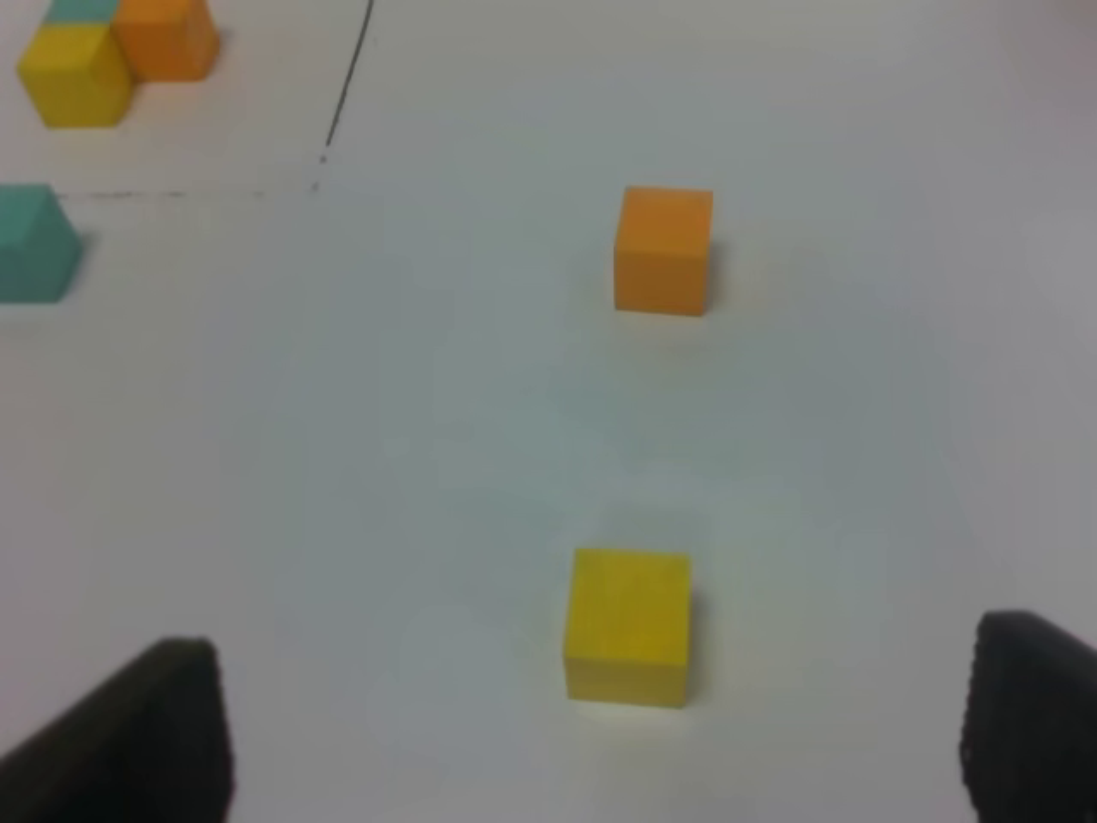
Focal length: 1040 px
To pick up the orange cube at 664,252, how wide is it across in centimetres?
3.7 centimetres

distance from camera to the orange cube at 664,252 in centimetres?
41.1 centimetres

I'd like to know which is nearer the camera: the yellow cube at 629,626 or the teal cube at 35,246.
The yellow cube

